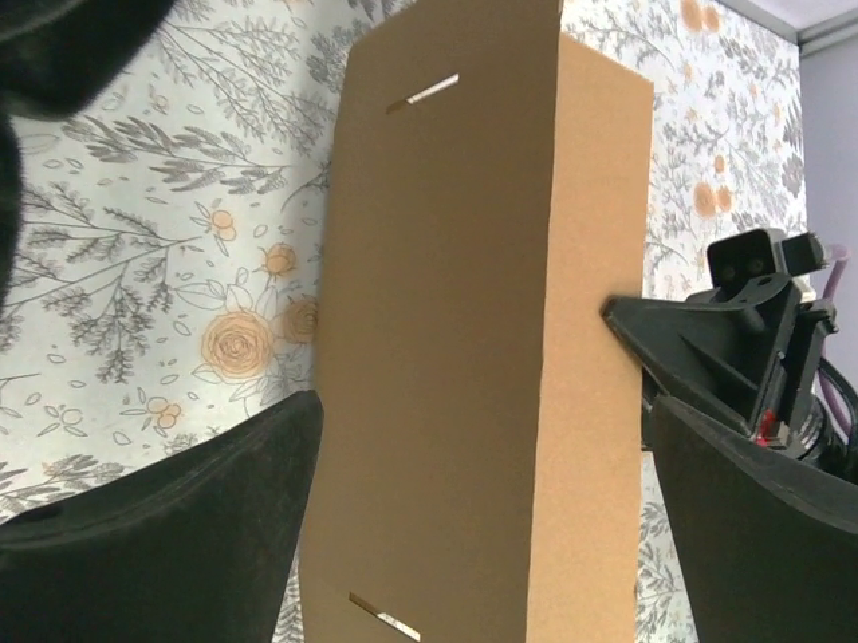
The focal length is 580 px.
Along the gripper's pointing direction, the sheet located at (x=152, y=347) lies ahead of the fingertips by 10 cm.
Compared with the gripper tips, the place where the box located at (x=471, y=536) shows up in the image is lower.
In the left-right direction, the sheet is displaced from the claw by 18 cm left.
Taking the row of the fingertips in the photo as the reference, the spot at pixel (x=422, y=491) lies below it.
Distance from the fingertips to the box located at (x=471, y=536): 10 cm.
